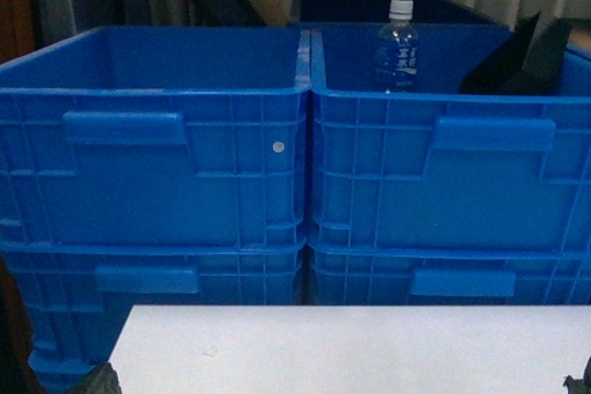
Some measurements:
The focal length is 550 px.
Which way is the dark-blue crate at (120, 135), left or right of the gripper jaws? Left
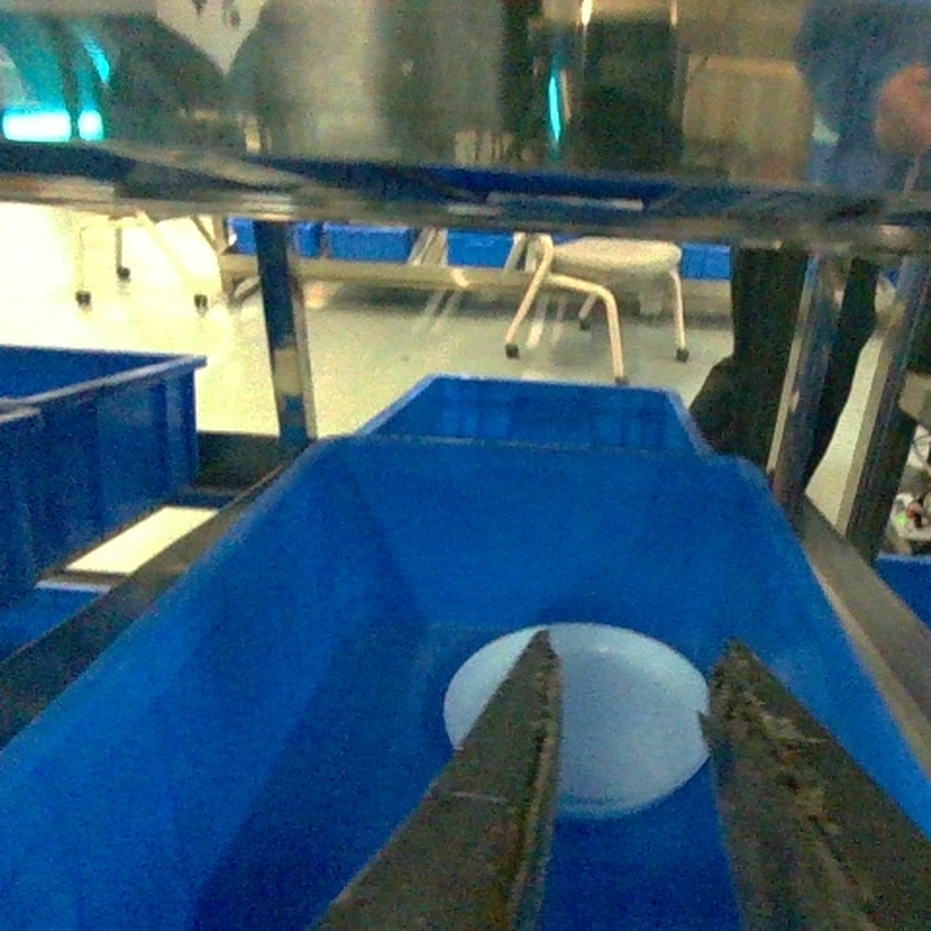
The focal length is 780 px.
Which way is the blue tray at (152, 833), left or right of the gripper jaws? Left
